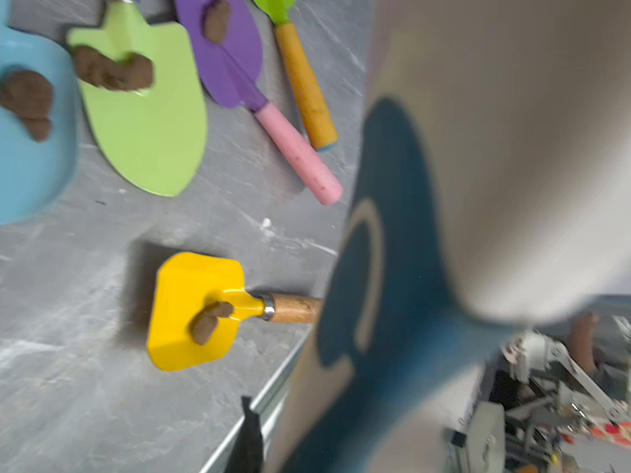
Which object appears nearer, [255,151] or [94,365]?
[94,365]

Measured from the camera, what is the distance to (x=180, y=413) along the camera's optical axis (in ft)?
0.870

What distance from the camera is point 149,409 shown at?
24.5 centimetres

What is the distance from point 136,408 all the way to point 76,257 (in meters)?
0.100

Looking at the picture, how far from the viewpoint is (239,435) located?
0.258ft

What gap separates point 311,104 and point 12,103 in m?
0.208

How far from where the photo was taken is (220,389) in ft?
0.964

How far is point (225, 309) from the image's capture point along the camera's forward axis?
270 millimetres

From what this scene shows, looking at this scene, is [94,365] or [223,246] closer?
[94,365]

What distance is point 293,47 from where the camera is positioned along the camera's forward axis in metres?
0.306

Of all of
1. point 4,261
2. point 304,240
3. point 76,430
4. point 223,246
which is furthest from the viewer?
point 304,240

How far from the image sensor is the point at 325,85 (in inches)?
14.80

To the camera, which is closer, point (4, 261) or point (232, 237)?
point (4, 261)

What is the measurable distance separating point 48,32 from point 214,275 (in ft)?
0.539

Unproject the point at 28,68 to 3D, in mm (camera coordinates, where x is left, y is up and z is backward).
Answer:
(140, 77, -171)

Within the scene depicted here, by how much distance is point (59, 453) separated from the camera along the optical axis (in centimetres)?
20.3

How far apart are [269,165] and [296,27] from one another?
0.404ft

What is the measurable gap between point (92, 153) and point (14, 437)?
0.143 meters

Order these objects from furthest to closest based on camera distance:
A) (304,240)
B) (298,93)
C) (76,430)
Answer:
1. (304,240)
2. (298,93)
3. (76,430)

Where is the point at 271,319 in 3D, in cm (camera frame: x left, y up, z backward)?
(3.7, -6.4, -31.3)

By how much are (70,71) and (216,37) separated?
0.343 feet

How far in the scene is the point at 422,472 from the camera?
2.303ft

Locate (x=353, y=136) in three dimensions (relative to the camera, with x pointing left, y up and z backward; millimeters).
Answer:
(-41, 106, -425)
